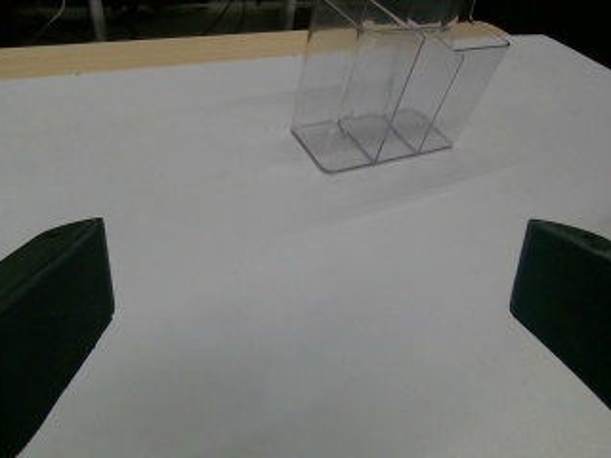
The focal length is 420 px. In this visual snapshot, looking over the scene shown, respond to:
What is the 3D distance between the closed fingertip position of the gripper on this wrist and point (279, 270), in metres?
0.12

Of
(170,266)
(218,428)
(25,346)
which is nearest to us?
(25,346)

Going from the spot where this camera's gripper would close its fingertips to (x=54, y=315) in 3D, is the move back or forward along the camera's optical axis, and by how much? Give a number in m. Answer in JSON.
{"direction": "back", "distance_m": 0.044}

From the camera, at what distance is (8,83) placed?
0.993ft

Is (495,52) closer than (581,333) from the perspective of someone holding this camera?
No

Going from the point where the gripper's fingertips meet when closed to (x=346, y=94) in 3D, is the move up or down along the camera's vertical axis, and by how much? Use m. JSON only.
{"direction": "up", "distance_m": 0.084}

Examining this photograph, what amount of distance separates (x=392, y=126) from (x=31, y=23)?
1.66m

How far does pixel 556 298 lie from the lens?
84mm

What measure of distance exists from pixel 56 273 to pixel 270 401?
0.14 m

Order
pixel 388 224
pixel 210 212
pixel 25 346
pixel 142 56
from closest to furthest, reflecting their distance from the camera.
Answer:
1. pixel 25 346
2. pixel 210 212
3. pixel 388 224
4. pixel 142 56

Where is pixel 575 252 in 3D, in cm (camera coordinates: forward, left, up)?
(8.0, -5.0, -0.4)

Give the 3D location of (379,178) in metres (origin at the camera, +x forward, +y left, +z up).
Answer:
(0.304, -0.053, 0.037)

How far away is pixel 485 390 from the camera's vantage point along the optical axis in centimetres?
20.6

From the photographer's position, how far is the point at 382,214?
27.8 cm

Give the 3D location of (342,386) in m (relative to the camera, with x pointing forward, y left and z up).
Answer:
(0.193, -0.017, -0.073)

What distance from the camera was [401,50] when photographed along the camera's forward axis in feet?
0.81

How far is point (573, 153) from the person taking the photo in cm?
37.6

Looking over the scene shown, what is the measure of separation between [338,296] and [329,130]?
0.374 ft

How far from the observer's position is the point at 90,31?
159.7cm

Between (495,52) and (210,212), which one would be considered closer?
(210,212)

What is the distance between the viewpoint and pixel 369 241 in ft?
0.85

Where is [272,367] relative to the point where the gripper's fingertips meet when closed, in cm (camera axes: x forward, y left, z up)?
(8.1, 2.0, -6.3)

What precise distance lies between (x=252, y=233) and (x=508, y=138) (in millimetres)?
261

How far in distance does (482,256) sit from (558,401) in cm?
9.1

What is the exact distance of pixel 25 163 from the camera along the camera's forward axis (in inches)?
9.86

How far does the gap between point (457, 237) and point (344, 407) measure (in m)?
0.14

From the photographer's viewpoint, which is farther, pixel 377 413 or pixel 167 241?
pixel 167 241
